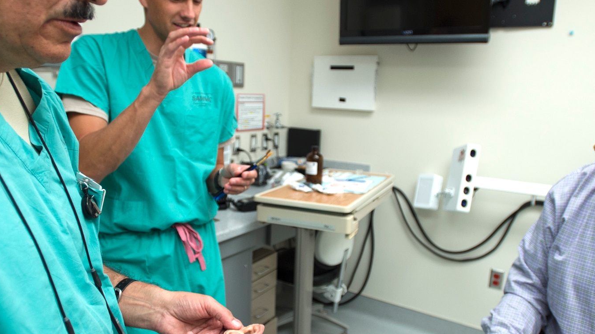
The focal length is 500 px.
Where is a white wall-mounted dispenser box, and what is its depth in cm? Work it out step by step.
Location: (344, 82)
Edge pixels: (312, 82), (375, 82)
Size in pixels = 375 - 312 = 63 px
Real size ≈ 28.9 cm
Distance from the camera = focal length × real size / size in pixels = 500 × 28.9 / 63 = 229.4 cm
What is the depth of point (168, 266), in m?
1.241
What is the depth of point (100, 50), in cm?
121.1
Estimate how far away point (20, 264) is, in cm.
67.4
